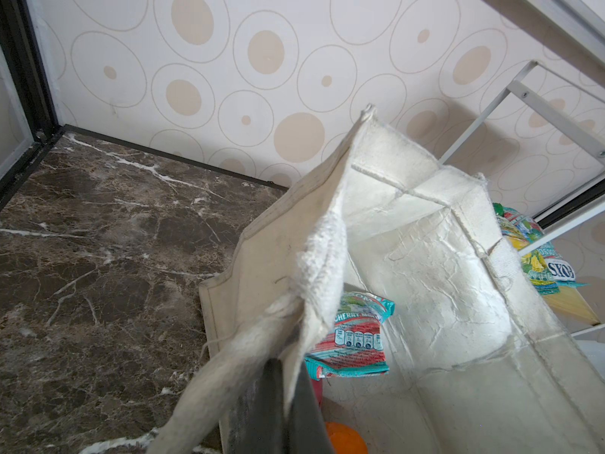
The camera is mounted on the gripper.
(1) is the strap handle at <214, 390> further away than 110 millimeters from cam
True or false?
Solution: false
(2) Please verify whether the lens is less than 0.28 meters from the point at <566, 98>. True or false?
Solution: false
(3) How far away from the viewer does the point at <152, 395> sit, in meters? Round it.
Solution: 0.26 meters
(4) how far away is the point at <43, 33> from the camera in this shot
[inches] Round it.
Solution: 13 inches
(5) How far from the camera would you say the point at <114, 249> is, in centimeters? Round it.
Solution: 32 centimeters
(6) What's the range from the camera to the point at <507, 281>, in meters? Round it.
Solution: 0.25 meters
